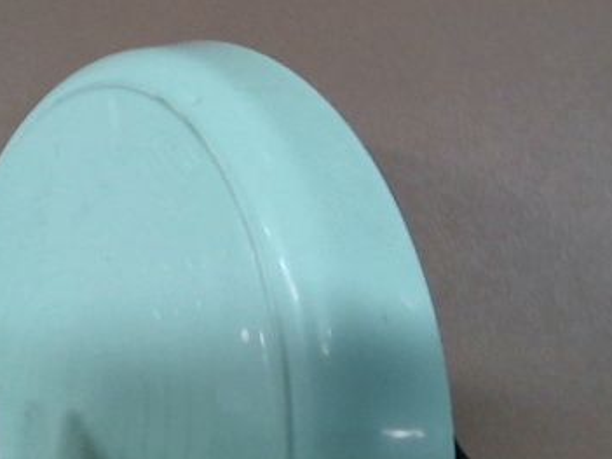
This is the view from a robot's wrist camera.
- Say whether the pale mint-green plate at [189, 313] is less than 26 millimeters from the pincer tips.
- No
